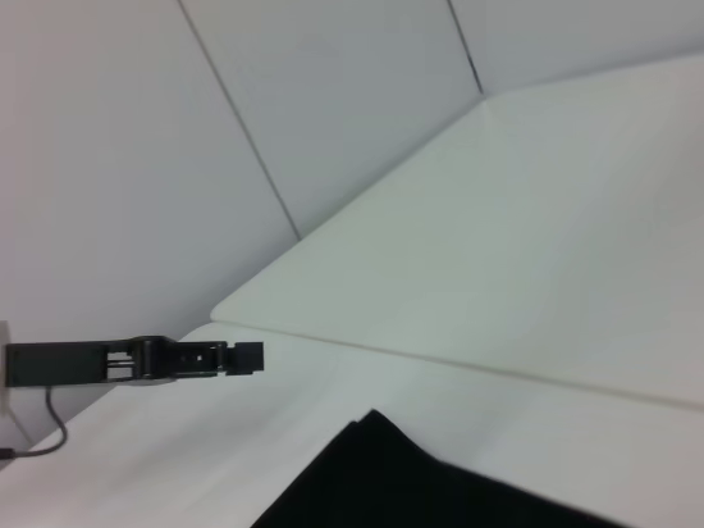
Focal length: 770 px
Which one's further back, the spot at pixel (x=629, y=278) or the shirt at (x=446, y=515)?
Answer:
The spot at pixel (x=629, y=278).
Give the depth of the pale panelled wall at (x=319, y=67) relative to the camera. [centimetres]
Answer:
Approx. 100.3 centimetres.
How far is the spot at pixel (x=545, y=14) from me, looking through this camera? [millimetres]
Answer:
Approx. 1042 millimetres.
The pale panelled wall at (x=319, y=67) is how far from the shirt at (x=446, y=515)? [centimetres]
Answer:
Approx. 69.0 centimetres.
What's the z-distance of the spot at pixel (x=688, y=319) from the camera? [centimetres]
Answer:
Approx. 51.0 centimetres.
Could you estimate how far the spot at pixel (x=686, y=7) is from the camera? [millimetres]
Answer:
Approx. 923 millimetres.
